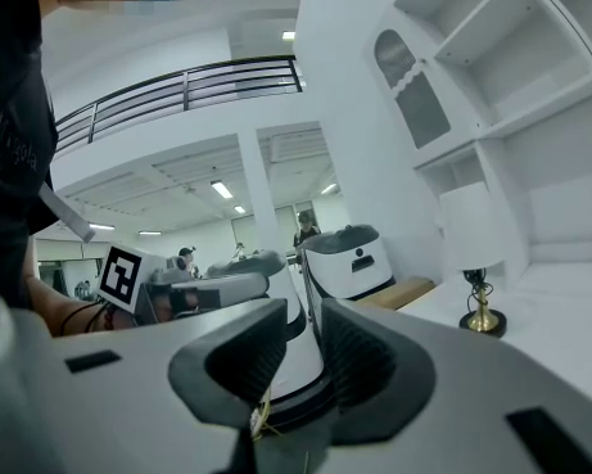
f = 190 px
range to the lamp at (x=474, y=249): 0.32 meters
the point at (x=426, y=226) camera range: 1.00 meters
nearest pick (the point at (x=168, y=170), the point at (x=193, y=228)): the point at (x=168, y=170)
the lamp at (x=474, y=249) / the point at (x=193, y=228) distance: 5.56 meters
